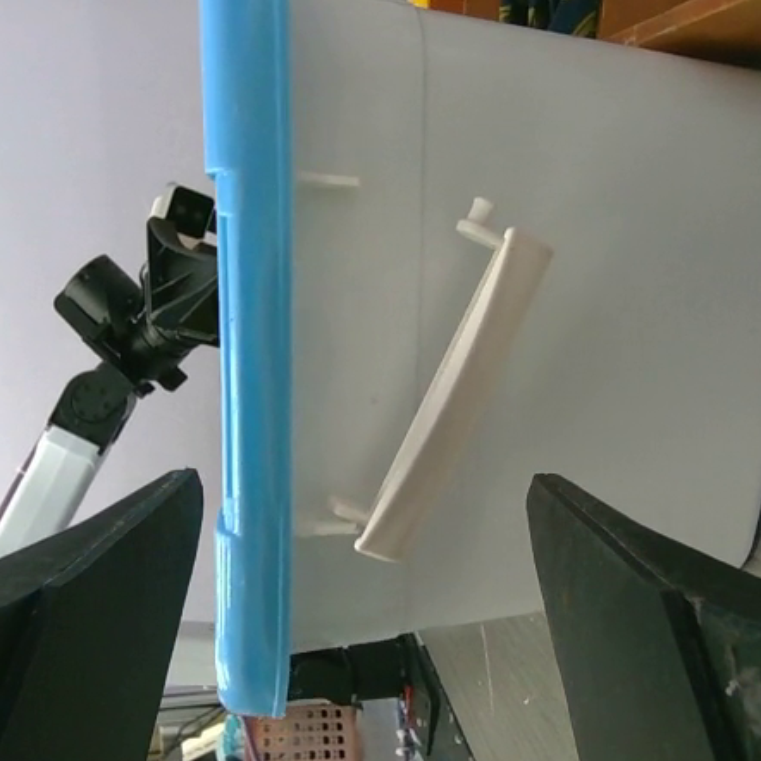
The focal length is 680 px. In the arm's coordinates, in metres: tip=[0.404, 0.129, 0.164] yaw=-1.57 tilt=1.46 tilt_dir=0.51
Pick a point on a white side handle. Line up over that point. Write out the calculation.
White side handle: at (472, 365)
Going straight down, the gripper lands at: (410, 485)
Offset right in the picture ≈ 0.011 m
Offset up in the picture ≈ 0.025 m
Picture right, in the arm's axes = (cos(yaw), sin(yaw)) = (cos(-1.57), sin(-1.57)) = (0.001, -1.000)
Picture up, in the arm's axes = (-sin(yaw), cos(yaw)) = (1.000, 0.001)
Move = offset right * picture right + offset up * picture up = 0.011 * (0.001, -1.000) + 0.025 * (1.000, 0.001) = (0.025, -0.011) m
Goal = tip + move = (0.404, 0.129) + (0.025, -0.011) = (0.429, 0.118) m
Length of the move = sqrt(0.025^2 + (-0.011)^2) = 0.027 m
Already lined up (within 0.02 m)? 0.027 >= 0.02, so no
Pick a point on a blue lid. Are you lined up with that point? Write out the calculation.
Blue lid: at (241, 16)
Going straight down, the gripper lands at: (410, 485)
Offset right in the picture ≈ 0.009 m (measured parallel to the ground, though from here the point appears left of the landing spot)
Offset up in the picture ≈ 0.105 m
Picture right, in the arm's axes = (cos(yaw), sin(yaw)) = (cos(-1.57), sin(-1.57)) = (0.001, -1.000)
Picture up, in the arm's axes = (-sin(yaw), cos(yaw)) = (1.000, 0.001)
Move = offset right * picture right + offset up * picture up = 0.009 * (0.001, -1.000) + 0.105 * (1.000, 0.001) = (0.105, -0.009) m
Goal = tip + move = (0.404, 0.129) + (0.105, -0.009) = (0.509, 0.120) m
Length of the move = sqrt(0.105^2 + (-0.009)^2) = 0.105 m
Lined up (within 0.02 m)? 0.105 >= 0.02, so no
